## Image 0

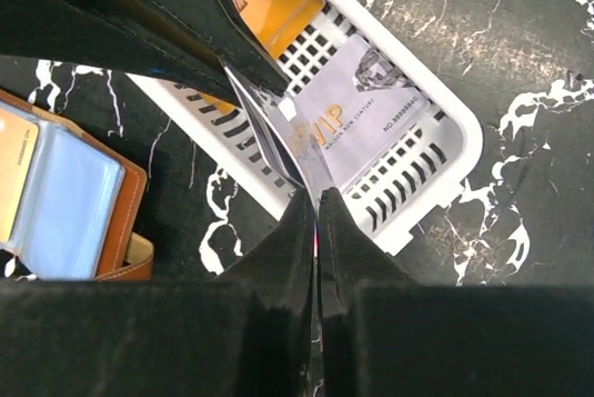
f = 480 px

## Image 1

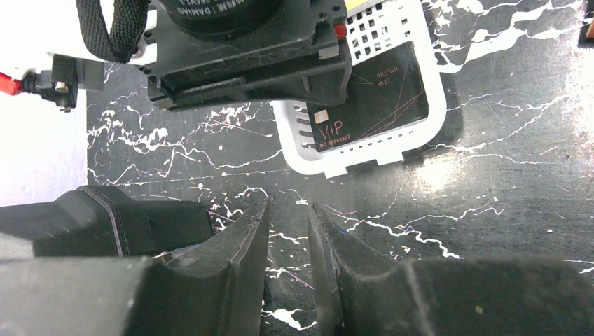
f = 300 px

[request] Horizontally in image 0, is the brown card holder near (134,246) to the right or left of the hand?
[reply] left
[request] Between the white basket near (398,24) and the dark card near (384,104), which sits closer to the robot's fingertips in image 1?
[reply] the dark card
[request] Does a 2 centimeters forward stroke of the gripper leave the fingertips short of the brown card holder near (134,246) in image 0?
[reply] yes
